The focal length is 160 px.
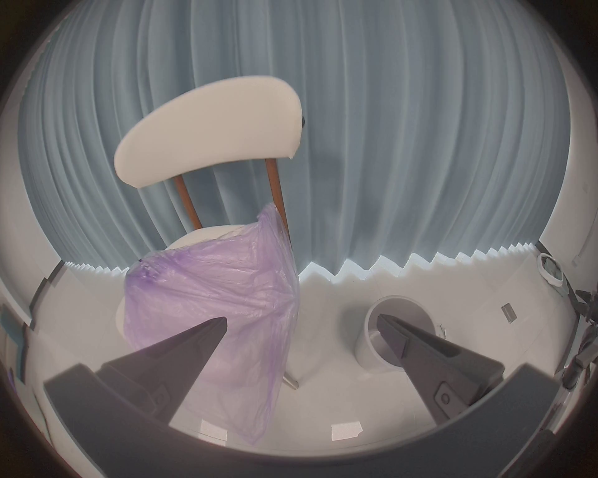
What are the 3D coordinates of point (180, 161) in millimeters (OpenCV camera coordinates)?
(-286, -189, 312)

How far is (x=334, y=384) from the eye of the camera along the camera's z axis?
0.433 m

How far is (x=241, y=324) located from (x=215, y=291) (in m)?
0.072

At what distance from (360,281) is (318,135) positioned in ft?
2.297

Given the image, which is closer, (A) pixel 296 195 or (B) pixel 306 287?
(A) pixel 296 195

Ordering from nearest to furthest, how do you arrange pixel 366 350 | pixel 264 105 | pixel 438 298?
1. pixel 264 105
2. pixel 366 350
3. pixel 438 298

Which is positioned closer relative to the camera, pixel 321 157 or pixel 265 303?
pixel 265 303

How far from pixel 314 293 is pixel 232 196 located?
56.3cm

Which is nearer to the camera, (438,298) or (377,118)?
(377,118)

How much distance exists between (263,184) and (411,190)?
1.912ft

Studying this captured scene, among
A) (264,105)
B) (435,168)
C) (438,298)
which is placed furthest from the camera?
(438,298)

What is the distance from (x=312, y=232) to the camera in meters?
0.698

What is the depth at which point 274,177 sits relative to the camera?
0.386m

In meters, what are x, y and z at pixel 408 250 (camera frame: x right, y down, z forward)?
(0.534, 0.056, 0.689)

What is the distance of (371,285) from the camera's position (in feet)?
2.529

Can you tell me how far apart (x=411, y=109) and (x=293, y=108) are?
45.0 centimetres

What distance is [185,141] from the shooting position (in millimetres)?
271

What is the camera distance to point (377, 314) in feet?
1.498

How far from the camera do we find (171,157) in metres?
0.293

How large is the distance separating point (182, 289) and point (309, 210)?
51.4 centimetres

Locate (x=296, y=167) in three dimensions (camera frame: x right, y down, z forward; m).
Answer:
(-0.009, -0.240, 0.513)

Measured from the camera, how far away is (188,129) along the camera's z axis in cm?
25.0

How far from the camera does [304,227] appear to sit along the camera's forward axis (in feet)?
2.232
